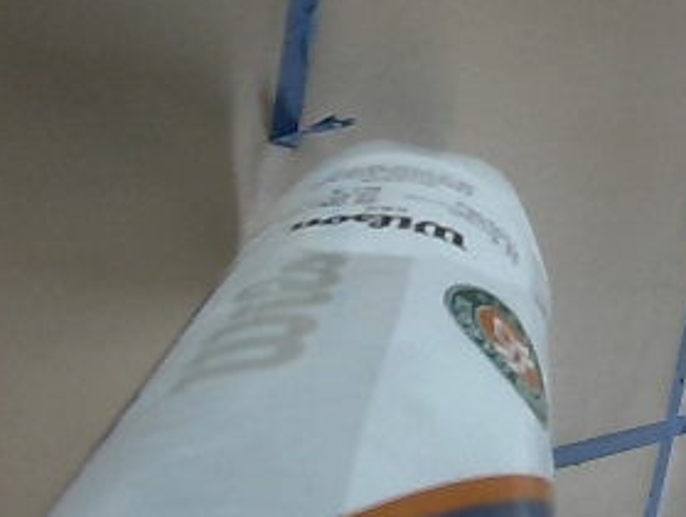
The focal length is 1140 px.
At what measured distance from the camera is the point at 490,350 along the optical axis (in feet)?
0.606

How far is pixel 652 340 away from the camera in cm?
47.5

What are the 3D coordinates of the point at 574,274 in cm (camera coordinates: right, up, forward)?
(8.8, -0.6, 42.5)

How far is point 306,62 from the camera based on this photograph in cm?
31.6

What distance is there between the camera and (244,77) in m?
0.304

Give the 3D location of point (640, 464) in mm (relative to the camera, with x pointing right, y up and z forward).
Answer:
(132, -91, 496)

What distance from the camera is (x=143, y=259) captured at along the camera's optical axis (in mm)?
299

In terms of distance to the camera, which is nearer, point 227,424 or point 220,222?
point 227,424

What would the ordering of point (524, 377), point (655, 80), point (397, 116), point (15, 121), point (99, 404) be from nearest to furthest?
point (524, 377), point (15, 121), point (99, 404), point (397, 116), point (655, 80)

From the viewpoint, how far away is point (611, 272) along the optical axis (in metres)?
0.442

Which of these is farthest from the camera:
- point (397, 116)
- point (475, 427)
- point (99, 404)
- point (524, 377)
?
point (397, 116)

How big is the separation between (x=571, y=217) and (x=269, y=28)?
0.519ft

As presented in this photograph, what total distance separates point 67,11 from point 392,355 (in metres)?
0.138

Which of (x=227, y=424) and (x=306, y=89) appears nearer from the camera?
(x=227, y=424)

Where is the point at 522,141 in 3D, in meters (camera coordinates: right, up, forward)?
(0.061, 0.040, 0.385)

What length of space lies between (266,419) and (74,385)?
0.154 metres

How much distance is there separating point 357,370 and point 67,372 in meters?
0.146

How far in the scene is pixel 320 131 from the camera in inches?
12.77

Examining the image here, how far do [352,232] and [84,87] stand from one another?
9.4 centimetres

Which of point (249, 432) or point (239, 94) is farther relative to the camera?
point (239, 94)

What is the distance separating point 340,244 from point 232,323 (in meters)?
0.031

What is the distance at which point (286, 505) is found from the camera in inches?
5.36

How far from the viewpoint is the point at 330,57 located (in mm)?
321
